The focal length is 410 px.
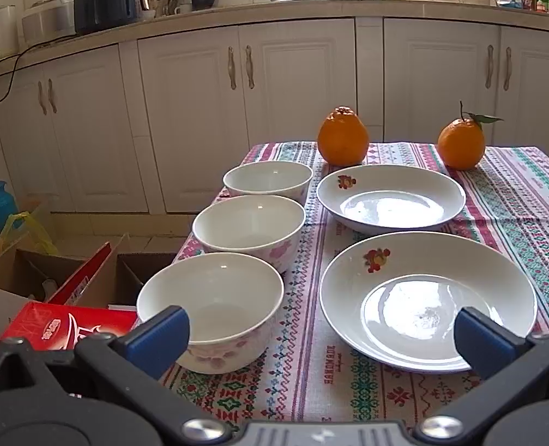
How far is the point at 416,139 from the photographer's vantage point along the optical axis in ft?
4.16

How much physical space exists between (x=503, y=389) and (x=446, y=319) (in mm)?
273

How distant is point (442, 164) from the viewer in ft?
2.06

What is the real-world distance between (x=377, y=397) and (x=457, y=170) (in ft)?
1.51

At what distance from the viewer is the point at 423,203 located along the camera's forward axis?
19.48 inches

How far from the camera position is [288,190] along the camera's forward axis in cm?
44.7

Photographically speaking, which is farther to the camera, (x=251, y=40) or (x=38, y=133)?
(x=38, y=133)

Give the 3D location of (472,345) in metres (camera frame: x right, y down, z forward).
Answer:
(0.064, 0.041, 0.117)

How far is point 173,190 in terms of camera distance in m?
1.54

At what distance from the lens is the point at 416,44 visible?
1.12 meters

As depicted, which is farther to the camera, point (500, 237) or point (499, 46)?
point (499, 46)

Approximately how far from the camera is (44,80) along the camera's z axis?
1.40 m

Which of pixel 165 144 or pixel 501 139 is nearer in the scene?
pixel 501 139

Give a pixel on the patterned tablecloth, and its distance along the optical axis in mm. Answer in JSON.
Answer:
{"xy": [518, 197], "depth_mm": 506}

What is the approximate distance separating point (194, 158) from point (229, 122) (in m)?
0.20

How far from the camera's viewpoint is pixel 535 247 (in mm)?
394

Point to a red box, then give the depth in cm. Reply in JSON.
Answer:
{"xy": [55, 322], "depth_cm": 57.0}

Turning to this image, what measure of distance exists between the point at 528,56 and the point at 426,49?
353mm

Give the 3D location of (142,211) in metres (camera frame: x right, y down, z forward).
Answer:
(-0.548, -0.044, 1.619)
